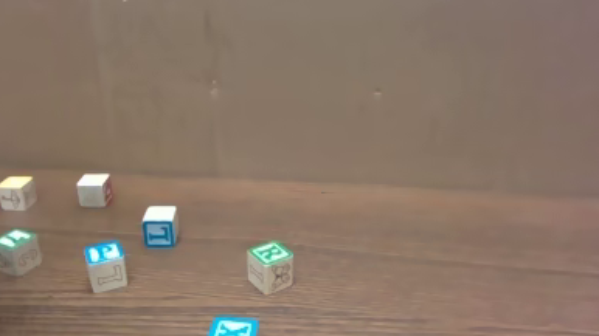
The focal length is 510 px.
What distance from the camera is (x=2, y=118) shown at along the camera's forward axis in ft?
2.125

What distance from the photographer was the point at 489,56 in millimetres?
565

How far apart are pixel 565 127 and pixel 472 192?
117 mm

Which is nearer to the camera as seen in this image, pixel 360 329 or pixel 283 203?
pixel 360 329

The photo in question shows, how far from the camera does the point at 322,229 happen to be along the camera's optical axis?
0.521 meters

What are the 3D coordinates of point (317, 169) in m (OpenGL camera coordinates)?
(0.020, -0.003, -0.632)

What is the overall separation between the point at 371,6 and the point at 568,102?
0.772 ft

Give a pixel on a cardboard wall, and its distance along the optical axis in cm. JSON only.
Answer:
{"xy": [371, 45], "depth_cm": 57.0}

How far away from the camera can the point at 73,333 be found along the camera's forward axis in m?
0.359

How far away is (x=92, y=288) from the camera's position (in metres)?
0.414

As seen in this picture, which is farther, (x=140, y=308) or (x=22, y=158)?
(x=22, y=158)

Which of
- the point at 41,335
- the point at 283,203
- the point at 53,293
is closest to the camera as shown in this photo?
the point at 41,335

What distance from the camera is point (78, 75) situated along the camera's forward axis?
2.011 feet

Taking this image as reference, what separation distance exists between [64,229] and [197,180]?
0.595 ft

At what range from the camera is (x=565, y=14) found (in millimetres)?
544

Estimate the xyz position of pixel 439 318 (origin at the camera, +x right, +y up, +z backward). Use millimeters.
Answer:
(107, -117, -397)

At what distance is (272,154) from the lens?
24.74 inches

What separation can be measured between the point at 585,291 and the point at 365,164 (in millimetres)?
266
